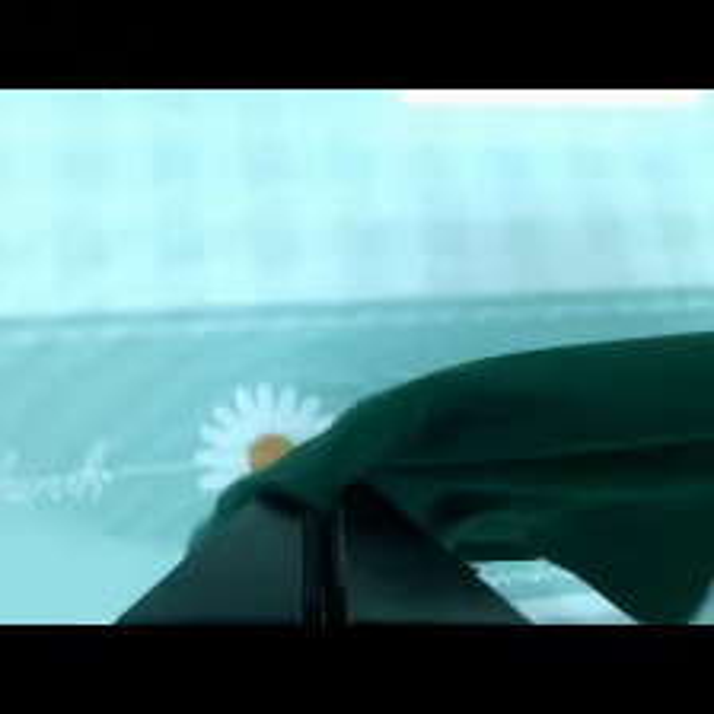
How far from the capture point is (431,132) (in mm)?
712

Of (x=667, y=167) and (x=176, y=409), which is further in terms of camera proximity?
(x=667, y=167)

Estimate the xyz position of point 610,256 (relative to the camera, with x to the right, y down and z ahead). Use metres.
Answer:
(0.255, -0.104, 0.703)

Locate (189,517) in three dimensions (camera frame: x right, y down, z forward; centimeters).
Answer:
(-10.8, 11.2, 57.6)

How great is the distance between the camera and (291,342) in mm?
627

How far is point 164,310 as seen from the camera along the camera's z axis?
616 millimetres

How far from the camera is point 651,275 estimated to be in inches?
27.76

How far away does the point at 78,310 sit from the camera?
0.60m

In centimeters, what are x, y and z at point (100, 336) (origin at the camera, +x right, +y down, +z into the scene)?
(-18.2, -2.6, 60.0)

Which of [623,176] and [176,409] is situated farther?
[623,176]

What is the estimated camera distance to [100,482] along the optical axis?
57.2cm

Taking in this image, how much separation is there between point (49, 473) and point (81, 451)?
2.7 cm

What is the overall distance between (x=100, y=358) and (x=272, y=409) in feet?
0.46

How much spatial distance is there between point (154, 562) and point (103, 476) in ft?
0.24

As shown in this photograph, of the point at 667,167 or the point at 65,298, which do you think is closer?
the point at 65,298

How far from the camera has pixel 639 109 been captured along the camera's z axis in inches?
29.92

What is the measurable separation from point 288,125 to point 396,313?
19.9cm

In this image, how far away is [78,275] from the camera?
0.61 metres

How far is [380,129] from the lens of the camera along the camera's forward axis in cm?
70.3

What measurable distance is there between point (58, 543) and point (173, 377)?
5.83 inches

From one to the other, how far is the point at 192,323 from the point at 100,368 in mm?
80
